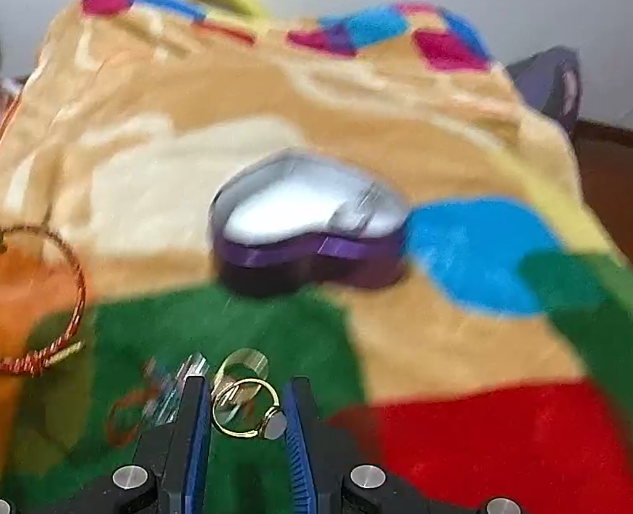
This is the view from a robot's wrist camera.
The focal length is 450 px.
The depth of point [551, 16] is 123 cm.
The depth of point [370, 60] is 66 cm.
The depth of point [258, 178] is 25 cm.
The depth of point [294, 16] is 131 cm.
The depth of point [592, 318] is 21 cm.
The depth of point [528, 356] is 18 cm.
